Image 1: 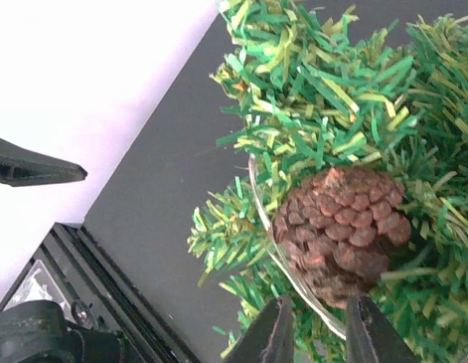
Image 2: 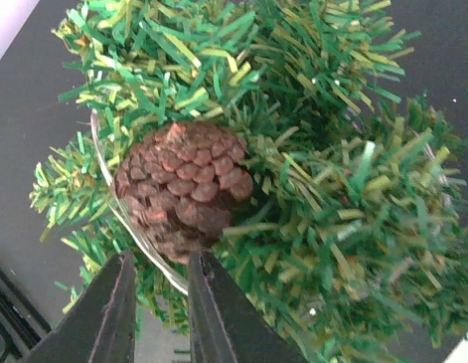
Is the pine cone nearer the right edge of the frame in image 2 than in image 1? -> No.
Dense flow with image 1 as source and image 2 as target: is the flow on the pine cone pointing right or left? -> Left.
